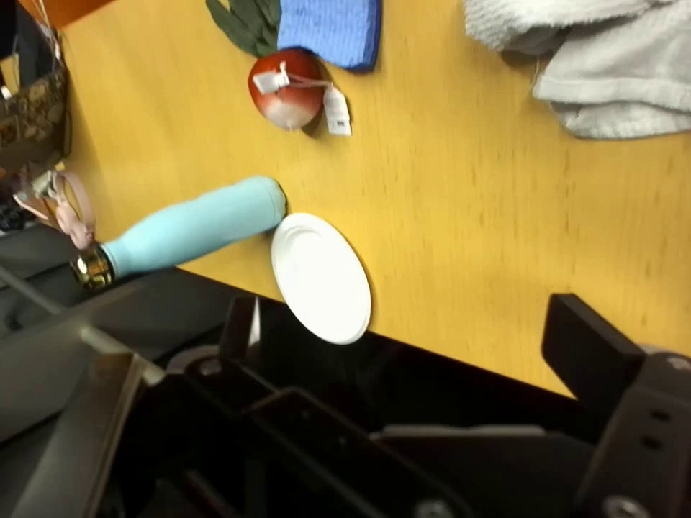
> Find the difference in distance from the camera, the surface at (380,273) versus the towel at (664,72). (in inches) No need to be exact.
~11 inches
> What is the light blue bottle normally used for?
It is normally used for carrying something to drink.
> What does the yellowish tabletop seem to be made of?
It seems to be made of wood or a wood-look material.
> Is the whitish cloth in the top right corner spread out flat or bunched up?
It is loosely bunched up, with visible folds.
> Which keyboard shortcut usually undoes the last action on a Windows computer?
Ctrl+Z
